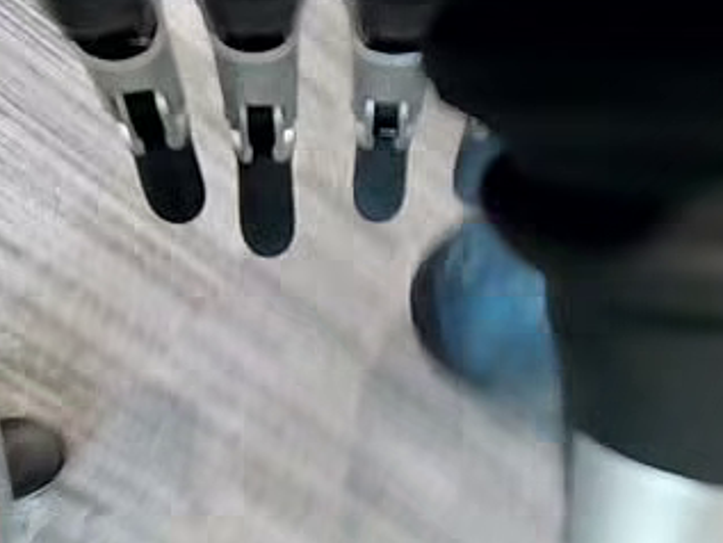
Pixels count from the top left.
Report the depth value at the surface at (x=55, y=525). It's about 49.9 cm away.
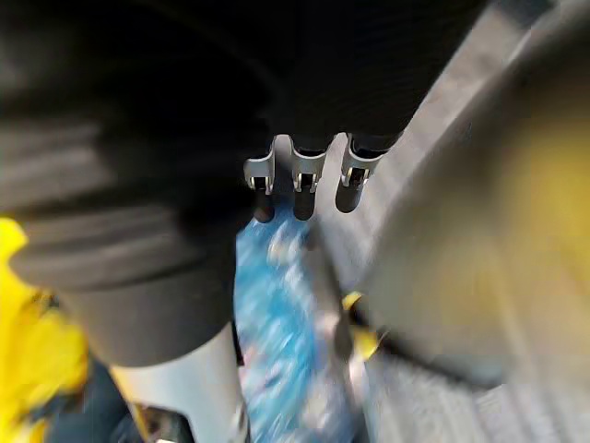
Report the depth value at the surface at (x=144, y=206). It's about 4.7 cm away.
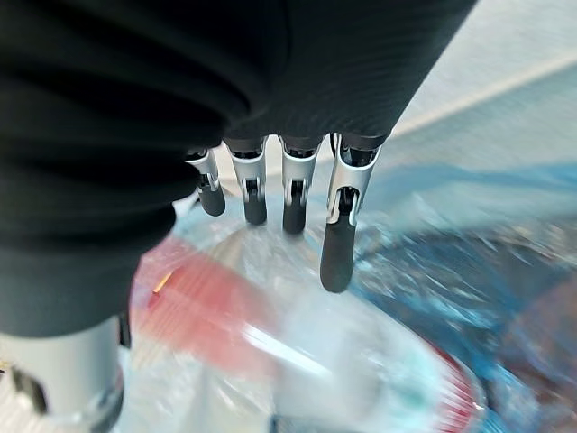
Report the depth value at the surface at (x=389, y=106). It's about 6.5 cm away.
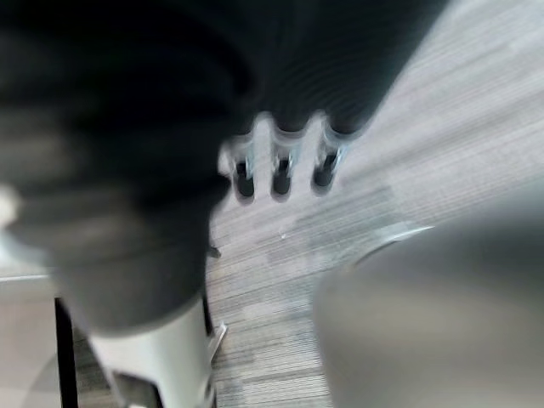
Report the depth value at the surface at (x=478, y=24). It's about 48.3 cm away.
